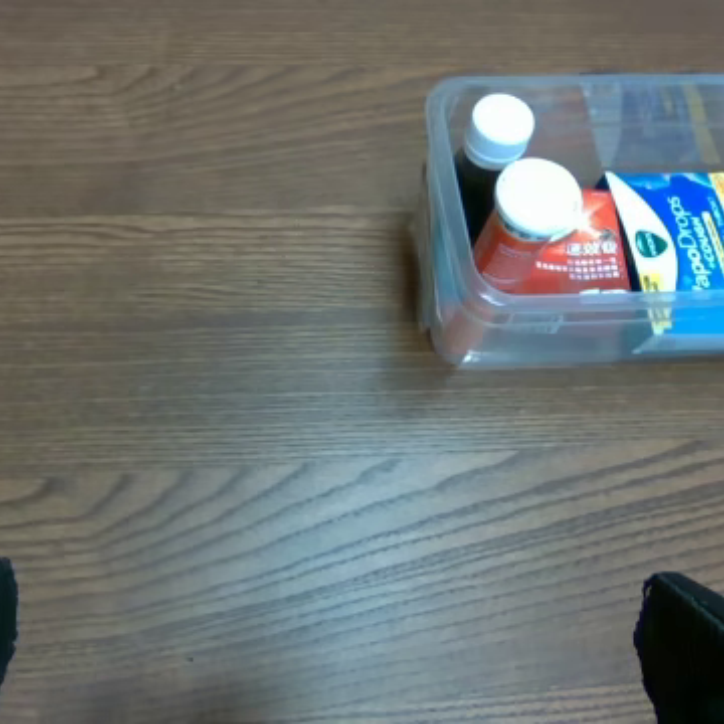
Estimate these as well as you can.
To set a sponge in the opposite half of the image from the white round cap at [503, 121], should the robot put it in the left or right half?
left
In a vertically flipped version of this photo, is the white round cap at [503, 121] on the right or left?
right
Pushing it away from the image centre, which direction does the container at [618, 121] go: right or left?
right
